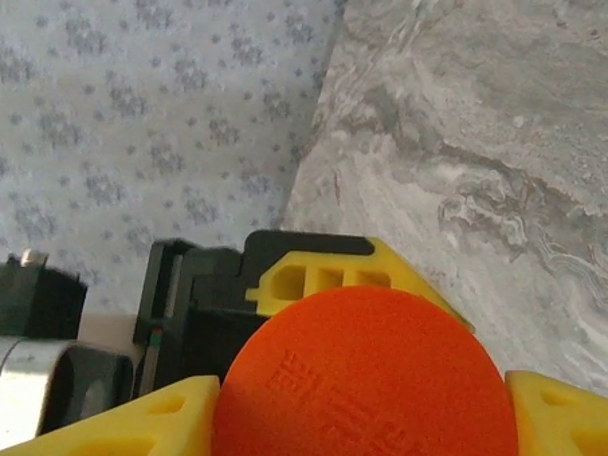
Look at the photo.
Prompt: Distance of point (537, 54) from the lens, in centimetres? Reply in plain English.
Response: Along the camera's viewing axis, point (537, 54) is 40.7 cm out.

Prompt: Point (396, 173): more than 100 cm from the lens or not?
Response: No.

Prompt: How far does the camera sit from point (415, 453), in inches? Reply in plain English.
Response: Seen from the camera, point (415, 453) lies at a depth of 3.0 in.

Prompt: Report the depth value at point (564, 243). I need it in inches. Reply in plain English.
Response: In this image, the depth of point (564, 243) is roughly 14.1 in.

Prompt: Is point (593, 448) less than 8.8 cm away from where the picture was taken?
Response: Yes.

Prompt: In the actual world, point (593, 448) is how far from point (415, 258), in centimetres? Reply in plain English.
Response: The 3D distance between point (593, 448) and point (415, 258) comes to 43.0 cm.

